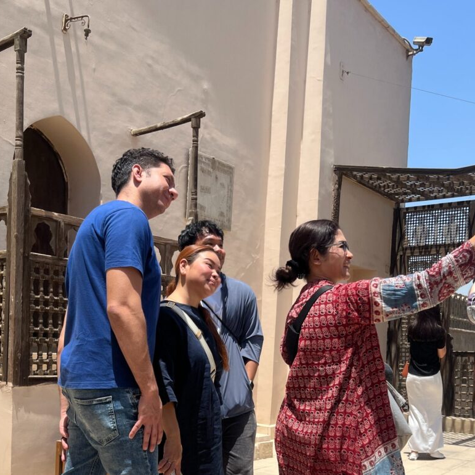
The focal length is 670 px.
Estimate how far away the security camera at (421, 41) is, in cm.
1110.2
